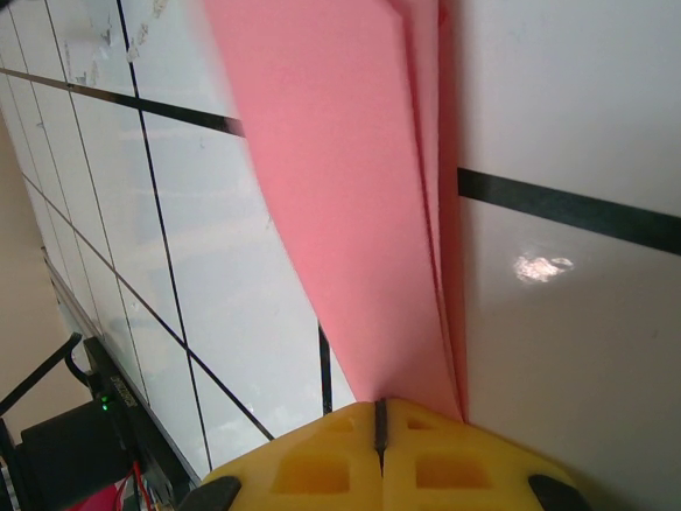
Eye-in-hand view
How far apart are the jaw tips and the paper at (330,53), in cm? 7 cm in a straight line.
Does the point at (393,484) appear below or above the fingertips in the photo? In the photo, the point at (393,484) is below the fingertips.
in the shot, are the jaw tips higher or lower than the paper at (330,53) In the shot, the jaw tips appear lower than the paper at (330,53).
